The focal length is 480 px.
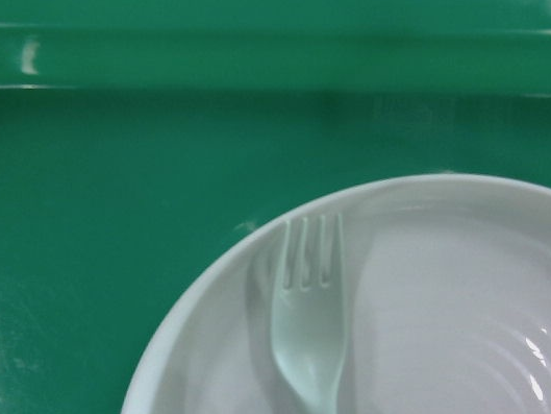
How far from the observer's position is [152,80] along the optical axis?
142mm

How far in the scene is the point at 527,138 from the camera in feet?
0.48

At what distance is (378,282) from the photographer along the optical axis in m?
0.15

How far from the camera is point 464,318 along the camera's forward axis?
0.490ft

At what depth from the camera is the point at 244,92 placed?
0.14 m

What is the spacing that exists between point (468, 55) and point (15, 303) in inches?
6.02

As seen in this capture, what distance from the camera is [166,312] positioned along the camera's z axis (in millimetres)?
155

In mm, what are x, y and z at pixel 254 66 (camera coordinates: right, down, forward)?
(-6, -39, 133)

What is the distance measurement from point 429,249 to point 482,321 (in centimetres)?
2.9

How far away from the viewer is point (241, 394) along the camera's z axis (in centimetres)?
15.0

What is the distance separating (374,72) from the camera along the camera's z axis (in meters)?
0.14

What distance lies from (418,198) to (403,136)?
2.1cm

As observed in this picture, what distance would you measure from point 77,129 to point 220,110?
4.4 cm

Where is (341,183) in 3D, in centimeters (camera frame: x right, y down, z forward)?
(2.0, -0.7, 15.0)

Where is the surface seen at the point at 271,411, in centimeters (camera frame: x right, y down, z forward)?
(-0.1, 6.3, 14.9)

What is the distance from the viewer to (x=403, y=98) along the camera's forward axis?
14.6 centimetres

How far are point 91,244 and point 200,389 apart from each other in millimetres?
56

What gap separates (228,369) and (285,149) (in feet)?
0.23
